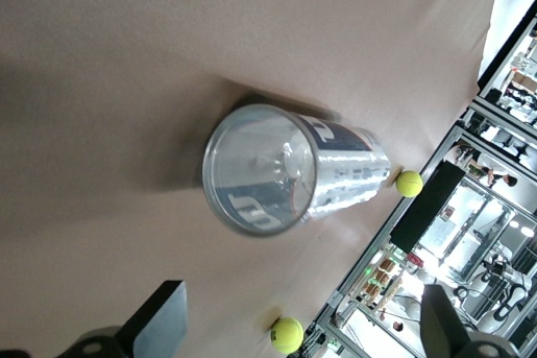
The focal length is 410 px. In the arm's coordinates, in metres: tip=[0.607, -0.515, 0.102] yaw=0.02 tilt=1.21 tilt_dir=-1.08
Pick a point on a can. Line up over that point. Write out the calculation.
Can: pixel (303, 151)
Where the gripper would land: (131, 157)
Error right in the image ≈ 0.066 m
Error up in the image ≈ -0.030 m
Image right, in the arm's axes = (cos(yaw), sin(yaw)) = (cos(0.02), sin(0.02)) = (1.000, 0.020)
Image up, in the arm's axes = (-sin(yaw), cos(yaw)) = (-0.020, 1.000)
Move = error right * image right + error up * image up = 0.066 * (1.000, 0.020) + (-0.030) * (-0.020, 1.000) = (0.067, -0.029) m
Goal = tip + move = (0.607, -0.515) + (0.067, -0.029) = (0.674, -0.544) m
Distance to move = sqrt(0.067^2 + (-0.029)^2) = 0.073 m
Lined up before the move (within 0.02 m)? 0.073 >= 0.02, so no
